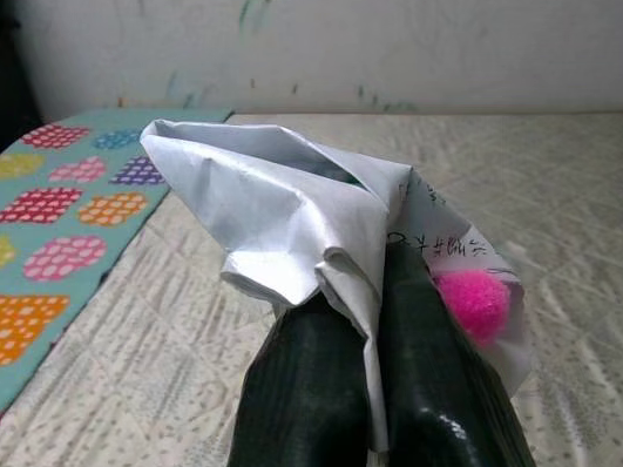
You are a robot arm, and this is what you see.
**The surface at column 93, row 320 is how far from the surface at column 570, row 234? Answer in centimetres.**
It's about 73.2 centimetres.

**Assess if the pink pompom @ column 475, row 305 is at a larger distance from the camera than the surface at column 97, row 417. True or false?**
False.

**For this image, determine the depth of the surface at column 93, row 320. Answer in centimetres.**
Close to 63.4 centimetres.

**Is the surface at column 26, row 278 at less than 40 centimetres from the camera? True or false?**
False.

